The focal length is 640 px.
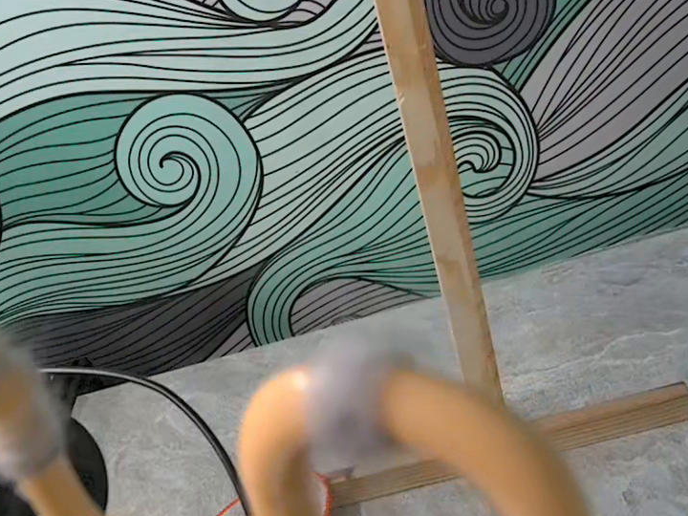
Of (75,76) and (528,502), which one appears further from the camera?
(75,76)

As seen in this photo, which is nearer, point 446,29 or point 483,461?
point 483,461

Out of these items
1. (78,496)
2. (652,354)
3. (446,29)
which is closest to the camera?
(78,496)

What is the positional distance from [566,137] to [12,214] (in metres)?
0.559

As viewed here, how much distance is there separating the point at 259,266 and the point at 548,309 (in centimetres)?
28.8

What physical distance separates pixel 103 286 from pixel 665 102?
1.920 feet

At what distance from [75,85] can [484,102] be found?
0.385 metres

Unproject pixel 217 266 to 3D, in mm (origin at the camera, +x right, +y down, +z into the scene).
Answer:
(-139, 8, 685)

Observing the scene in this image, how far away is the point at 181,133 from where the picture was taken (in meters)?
0.613

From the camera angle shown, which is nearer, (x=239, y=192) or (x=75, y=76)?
(x=75, y=76)

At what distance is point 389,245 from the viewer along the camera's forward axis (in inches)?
27.42

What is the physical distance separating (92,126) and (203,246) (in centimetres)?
15.9

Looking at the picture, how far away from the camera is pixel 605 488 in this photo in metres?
0.469

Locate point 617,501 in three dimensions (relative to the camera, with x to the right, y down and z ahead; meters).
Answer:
(0.180, 0.153, 0.457)

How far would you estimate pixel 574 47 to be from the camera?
61.9 centimetres

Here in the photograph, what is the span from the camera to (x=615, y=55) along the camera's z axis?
0.627 meters

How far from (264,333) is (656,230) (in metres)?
0.426

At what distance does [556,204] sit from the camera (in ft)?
2.278

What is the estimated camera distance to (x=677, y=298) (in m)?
0.597

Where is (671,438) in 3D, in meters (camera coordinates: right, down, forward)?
(0.227, 0.120, 0.488)

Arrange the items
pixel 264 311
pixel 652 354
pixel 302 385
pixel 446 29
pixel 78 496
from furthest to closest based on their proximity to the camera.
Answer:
1. pixel 264 311
2. pixel 446 29
3. pixel 652 354
4. pixel 78 496
5. pixel 302 385

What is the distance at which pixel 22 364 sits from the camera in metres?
0.086

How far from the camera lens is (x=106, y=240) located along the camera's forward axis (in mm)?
657
